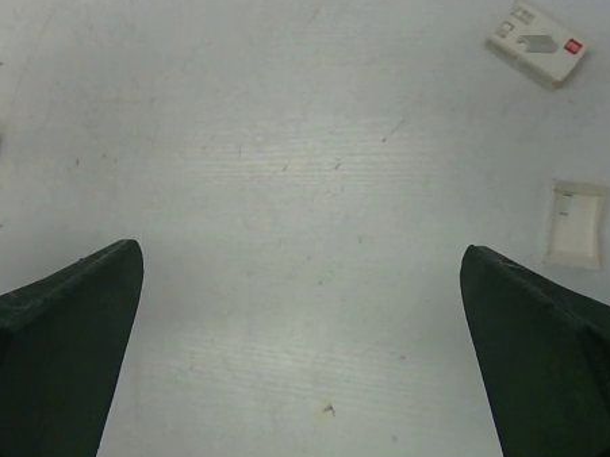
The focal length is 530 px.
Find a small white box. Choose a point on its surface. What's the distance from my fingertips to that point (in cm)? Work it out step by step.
Where the fingertips would meet: at (300, 254), depth: about 14.9 cm
Small white box: at (544, 47), depth: about 31.9 cm
Ahead = object depth - fingertip depth = 31.9 - 14.9 = 17.0 cm
Right of the fingertips: about 14.4 cm
Down from the fingertips: about -10.3 cm
Distance = sqrt(ahead^2 + right^2 + down^2) = sqrt(17.0^2 + 14.4^2 + (-10.3)^2) = 24.5 cm
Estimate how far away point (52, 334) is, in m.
0.10
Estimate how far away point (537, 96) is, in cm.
33.5
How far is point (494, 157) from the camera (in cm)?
33.9
